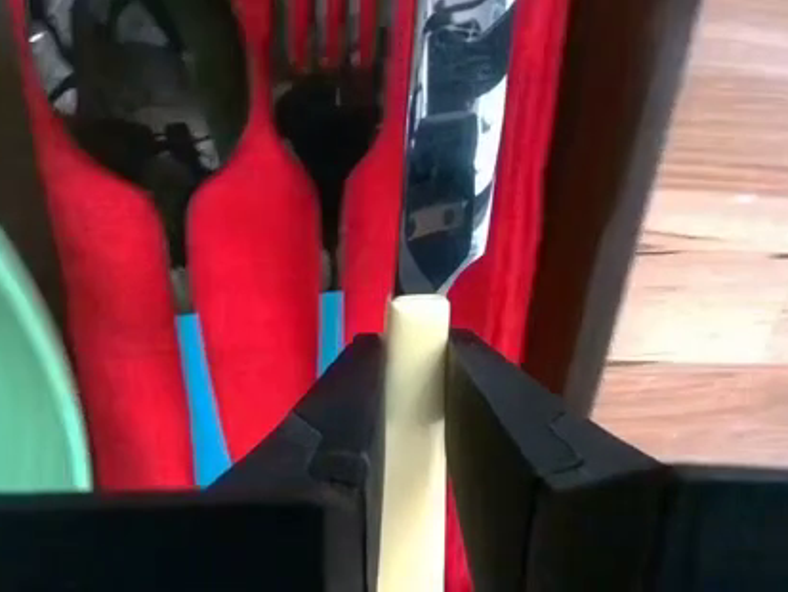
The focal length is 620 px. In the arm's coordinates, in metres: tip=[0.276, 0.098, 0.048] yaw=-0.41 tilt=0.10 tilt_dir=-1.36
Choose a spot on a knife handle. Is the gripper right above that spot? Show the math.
Knife handle: at (416, 449)
Where the gripper would land: (379, 240)
Offset right in the image ≈ 0.000 m
Offset up in the image ≈ -0.009 m
Image right, in the arm's axes = (cos(yaw), sin(yaw)) = (cos(-0.41), sin(-0.41)) = (0.917, -0.399)
Image up, in the arm's axes = (-sin(yaw), cos(yaw)) = (0.399, 0.917)
Move = offset right × image right + offset up × image up = 0.000 × (0.917, -0.399) + (-0.009) × (0.399, 0.917) = (-0.004, -0.008) m
New position = tip + move = (0.276, 0.098) + (-0.004, -0.008) = (0.272, 0.090) m
Distance to move = √((-0.004)² + (-0.008)²) = 0.009 m
Lined up (within 0.02 m)? 0.009 < 0.02, so yes
